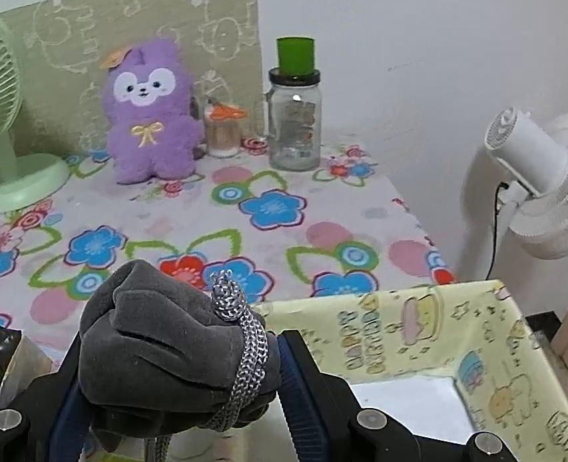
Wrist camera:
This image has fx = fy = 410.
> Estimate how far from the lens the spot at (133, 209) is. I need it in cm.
50.3
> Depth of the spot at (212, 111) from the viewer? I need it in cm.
59.9
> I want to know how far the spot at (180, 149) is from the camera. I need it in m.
0.554
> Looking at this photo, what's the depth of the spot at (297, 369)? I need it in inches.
3.9
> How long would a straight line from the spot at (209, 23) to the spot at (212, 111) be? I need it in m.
0.147
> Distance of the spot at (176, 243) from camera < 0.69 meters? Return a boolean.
true
